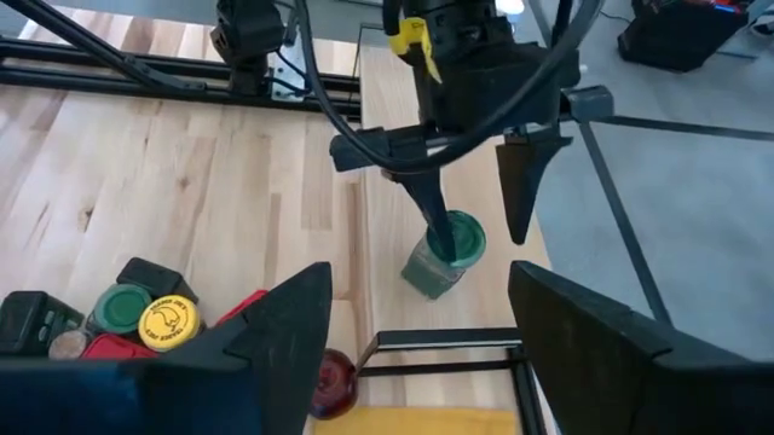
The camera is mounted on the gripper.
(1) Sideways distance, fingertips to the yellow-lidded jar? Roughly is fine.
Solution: left by 0.21 m
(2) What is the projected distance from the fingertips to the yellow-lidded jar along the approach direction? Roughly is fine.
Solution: about 0.20 m
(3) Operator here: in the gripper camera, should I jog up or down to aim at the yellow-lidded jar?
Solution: down
